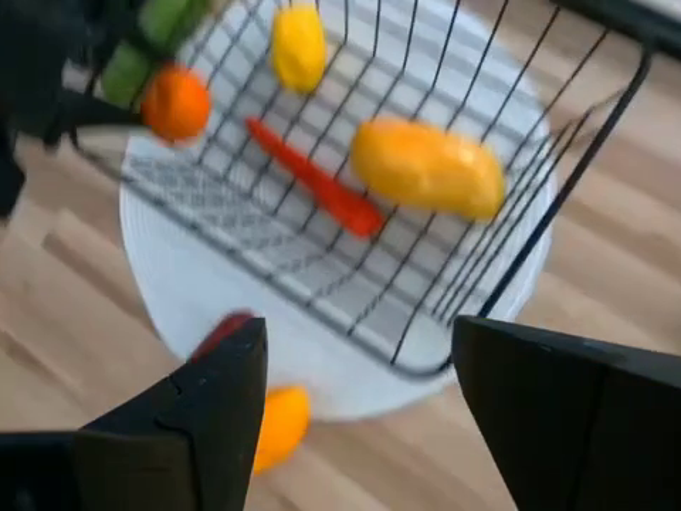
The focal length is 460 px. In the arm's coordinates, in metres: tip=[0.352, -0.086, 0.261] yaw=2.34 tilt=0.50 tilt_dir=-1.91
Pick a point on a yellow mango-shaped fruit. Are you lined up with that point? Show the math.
Yellow mango-shaped fruit: at (419, 163)
Going straight down, the gripper lands at: (410, 309)
Gap right in the picture ≈ 0.010 m
Gap up in the picture ≈ 0.103 m
Picture right, in the arm's axes = (cos(yaw), sin(yaw)) = (cos(2.34), sin(2.34)) = (-0.696, 0.718)
Picture up, in the arm's axes = (-sin(yaw), cos(yaw)) = (-0.718, -0.696)
Move = gap right × picture right + gap up × picture up = 0.010 × (-0.696, 0.718) + 0.103 × (-0.718, -0.696) = (-0.081, -0.065) m
Target = tip + move = (0.352, -0.086) + (-0.081, -0.065) = (0.271, -0.151) m
Length of the move = √((-0.081)² + (-0.065)²) = 0.104 m
Lined up (within 0.02 m)? 0.104 ≥ 0.02, so no
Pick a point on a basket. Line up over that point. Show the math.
Basket: at (439, 68)
Going straight down, the gripper lands at: (410, 309)
Gap right in the picture ≈ 0.027 m
Gap up in the picture ≈ 0.189 m
Picture right, in the arm's axes = (cos(yaw), sin(yaw)) = (cos(2.34), sin(2.34)) = (-0.696, 0.718)
Picture up, in the arm's axes = (-sin(yaw), cos(yaw)) = (-0.718, -0.696)
Move = gap right × picture right + gap up × picture up = 0.027 × (-0.696, 0.718) + 0.189 × (-0.718, -0.696) = (-0.154, -0.112) m
Target = tip + move = (0.352, -0.086) + (-0.154, -0.112) = (0.198, -0.198) m
Length of the move = √((-0.154)² + (-0.112)²) = 0.190 m
Lined up before moving (within 0.02 m)? 0.190 ≥ 0.02, so no
